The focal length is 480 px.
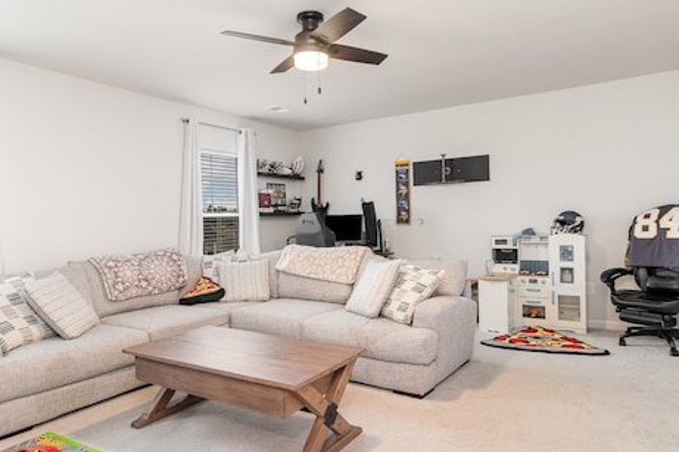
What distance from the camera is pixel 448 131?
589cm

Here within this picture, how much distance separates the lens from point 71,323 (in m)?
3.19

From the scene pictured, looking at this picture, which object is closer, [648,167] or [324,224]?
[648,167]

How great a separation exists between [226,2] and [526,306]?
418 centimetres

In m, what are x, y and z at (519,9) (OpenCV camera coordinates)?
(1.14, -1.38, 3.04)

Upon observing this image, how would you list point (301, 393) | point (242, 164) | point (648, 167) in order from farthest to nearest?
1. point (242, 164)
2. point (648, 167)
3. point (301, 393)

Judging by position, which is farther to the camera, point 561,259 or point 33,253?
point 561,259

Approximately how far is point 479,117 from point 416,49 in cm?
220

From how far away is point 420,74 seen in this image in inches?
174

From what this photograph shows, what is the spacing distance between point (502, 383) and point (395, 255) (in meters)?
3.02

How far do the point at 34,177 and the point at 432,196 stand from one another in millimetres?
4307

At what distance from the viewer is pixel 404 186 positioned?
247 inches

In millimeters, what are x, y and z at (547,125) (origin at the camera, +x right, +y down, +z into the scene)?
(2255, -1098, 5282)

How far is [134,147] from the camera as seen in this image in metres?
4.75

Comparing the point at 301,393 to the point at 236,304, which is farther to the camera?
the point at 236,304

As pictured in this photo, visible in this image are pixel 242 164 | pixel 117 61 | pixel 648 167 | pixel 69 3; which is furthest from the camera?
pixel 242 164

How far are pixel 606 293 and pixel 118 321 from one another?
15.2 feet

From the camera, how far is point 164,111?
5.03 metres

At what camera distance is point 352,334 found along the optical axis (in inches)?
136

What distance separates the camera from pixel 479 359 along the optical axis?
158 inches

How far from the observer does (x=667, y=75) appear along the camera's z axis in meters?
4.64

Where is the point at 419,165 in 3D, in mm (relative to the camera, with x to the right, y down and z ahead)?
(999, -771, 6093)

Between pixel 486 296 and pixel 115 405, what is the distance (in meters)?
3.54
